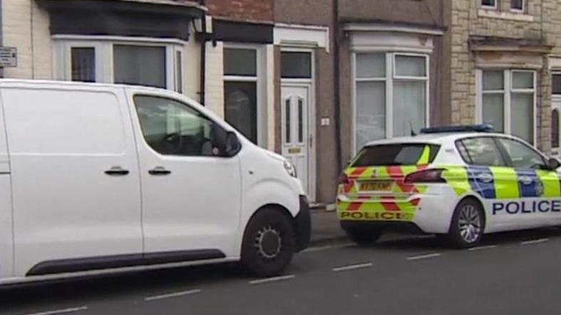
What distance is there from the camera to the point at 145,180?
30.7 ft

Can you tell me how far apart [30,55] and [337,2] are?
615 cm

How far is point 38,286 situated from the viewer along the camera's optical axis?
32.6 feet

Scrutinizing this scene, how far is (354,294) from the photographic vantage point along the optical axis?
9.26 meters

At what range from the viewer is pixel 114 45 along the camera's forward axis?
46.6 ft

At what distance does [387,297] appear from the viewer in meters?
9.09

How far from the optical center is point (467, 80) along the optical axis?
20.5 metres

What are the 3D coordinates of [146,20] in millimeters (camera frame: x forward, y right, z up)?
(14349, -1921, 1963)

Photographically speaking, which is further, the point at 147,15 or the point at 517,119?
the point at 517,119

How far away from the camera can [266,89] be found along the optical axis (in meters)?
16.5

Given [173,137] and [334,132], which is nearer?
[173,137]

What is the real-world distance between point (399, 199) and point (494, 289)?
3.35m

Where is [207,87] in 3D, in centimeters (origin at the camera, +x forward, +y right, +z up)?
(1551, -113, 110)

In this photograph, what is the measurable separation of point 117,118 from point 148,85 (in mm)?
5340

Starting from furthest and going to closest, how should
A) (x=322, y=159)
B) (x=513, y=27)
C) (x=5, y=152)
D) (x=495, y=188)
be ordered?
(x=513, y=27) > (x=322, y=159) > (x=495, y=188) > (x=5, y=152)

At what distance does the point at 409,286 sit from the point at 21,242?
12.1ft

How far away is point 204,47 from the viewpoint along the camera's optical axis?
1534cm

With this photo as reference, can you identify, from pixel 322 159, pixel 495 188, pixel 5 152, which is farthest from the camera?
pixel 322 159

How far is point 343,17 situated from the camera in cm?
1769

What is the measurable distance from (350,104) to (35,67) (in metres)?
6.28

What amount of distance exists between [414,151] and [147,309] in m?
5.40

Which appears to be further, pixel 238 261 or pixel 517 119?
pixel 517 119

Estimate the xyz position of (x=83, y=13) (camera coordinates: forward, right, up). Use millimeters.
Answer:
(13805, -2721, 1995)
